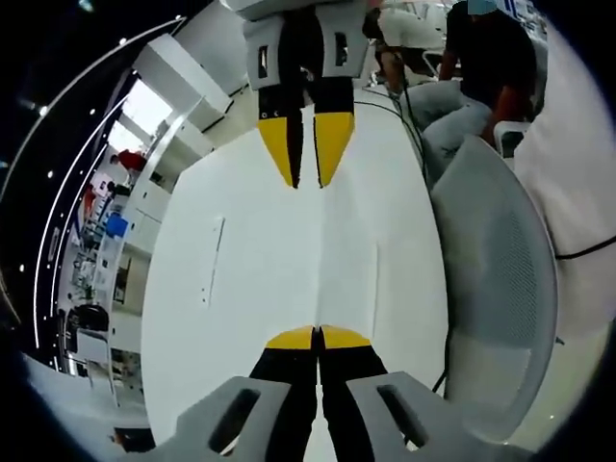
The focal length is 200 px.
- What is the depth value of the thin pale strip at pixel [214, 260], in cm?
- About 56.1 centimetres.
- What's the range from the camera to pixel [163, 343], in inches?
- Pixel [163, 343] sits about 21.3 inches away.
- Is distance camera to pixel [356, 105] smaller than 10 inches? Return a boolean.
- false
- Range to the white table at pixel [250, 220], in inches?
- Around 21.7 inches.
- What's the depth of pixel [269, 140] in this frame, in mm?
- Close to 122 millimetres.
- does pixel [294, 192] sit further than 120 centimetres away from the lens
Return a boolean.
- false
